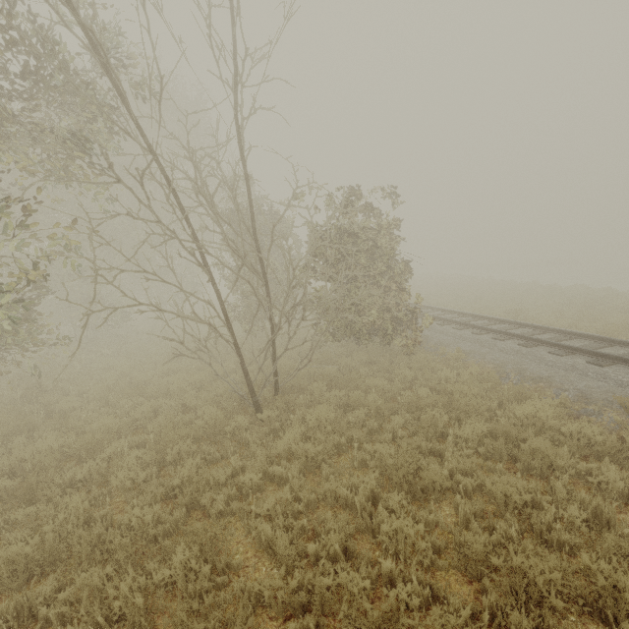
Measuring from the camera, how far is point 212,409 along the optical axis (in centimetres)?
722

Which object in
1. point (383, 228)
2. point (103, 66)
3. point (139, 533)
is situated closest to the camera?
point (139, 533)

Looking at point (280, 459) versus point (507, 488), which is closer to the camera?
point (507, 488)

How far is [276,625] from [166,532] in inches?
82.4

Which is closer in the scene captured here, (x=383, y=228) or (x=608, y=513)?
(x=608, y=513)

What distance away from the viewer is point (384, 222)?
994cm

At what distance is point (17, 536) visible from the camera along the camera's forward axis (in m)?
4.30

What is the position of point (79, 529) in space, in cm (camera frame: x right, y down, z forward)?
(-343, 313, 459)

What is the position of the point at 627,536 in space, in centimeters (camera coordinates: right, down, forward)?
(391, 277, 393)

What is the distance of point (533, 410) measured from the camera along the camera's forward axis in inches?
253

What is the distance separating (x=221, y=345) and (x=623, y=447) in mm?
12598

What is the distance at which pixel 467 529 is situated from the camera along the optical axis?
4348 mm

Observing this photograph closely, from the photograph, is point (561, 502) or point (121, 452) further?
point (121, 452)

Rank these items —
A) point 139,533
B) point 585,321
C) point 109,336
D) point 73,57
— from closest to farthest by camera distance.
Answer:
point 139,533 < point 73,57 < point 585,321 < point 109,336

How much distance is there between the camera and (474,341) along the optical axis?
1114 cm

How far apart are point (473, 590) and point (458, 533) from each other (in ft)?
1.77

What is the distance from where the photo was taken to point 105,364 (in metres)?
12.1

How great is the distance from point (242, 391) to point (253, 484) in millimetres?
3239

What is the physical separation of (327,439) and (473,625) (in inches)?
128

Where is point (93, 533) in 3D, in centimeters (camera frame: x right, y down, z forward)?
(-311, 308, 443)

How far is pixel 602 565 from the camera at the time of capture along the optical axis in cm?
306

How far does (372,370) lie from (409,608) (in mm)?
6833
